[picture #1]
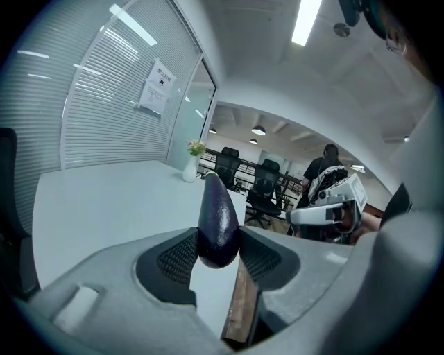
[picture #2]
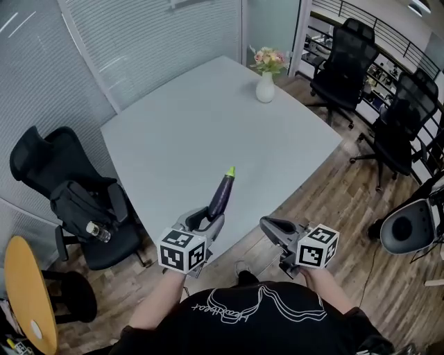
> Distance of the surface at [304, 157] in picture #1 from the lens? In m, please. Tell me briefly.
It's roughly 3.45 m from the lens.
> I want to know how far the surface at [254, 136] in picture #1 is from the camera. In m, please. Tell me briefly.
It's 3.74 m away.
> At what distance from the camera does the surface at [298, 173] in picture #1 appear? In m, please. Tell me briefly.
Depth: 3.58 m.
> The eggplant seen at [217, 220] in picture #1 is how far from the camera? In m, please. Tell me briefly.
Somewhere near 0.10 m.
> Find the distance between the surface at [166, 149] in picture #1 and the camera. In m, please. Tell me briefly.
Estimated at 1.28 m.
